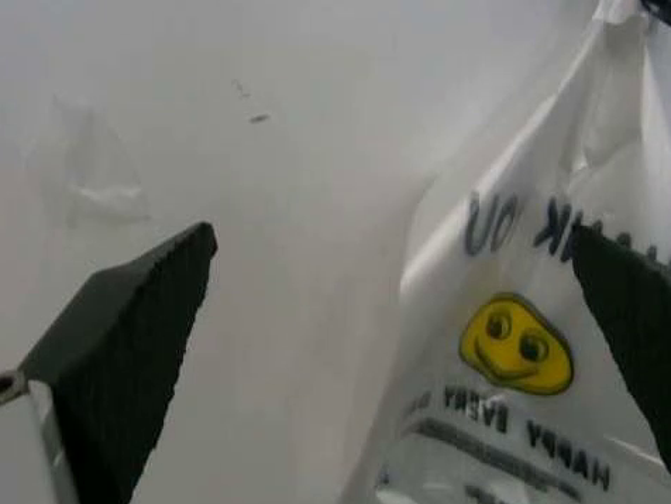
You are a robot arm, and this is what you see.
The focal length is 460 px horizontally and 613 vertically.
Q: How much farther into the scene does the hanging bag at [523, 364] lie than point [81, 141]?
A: 5.3cm
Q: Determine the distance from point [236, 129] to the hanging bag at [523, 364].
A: 26.6cm
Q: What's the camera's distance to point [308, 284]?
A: 36.2cm
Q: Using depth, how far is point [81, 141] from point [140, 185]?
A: 4.3cm
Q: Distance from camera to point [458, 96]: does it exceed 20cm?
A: yes
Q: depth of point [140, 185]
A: 33.2cm
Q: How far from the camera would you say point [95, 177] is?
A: 32.8cm
